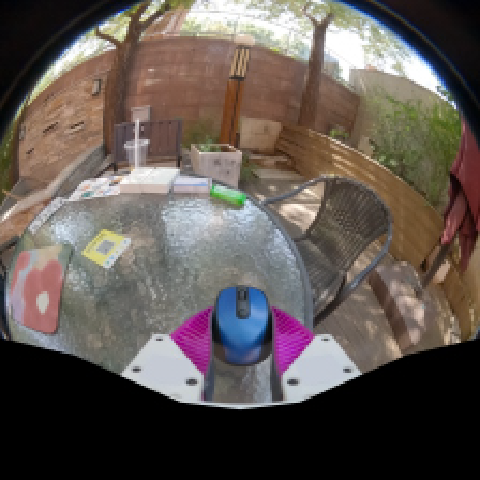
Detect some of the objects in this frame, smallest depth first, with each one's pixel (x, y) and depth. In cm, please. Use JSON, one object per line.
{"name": "yellow QR code card", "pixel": [106, 247], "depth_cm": 28.9}
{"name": "green bottle", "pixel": [230, 196], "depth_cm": 46.3}
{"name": "white book", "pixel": [159, 178], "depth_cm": 46.7}
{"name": "white book", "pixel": [183, 183], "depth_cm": 47.3}
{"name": "clear plastic cup", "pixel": [142, 144], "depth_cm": 47.3}
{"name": "gray wicker chair", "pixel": [350, 215], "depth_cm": 80.4}
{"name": "brown wooden chair", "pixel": [166, 136], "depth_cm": 99.8}
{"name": "white square planter", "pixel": [226, 166], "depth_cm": 168.9}

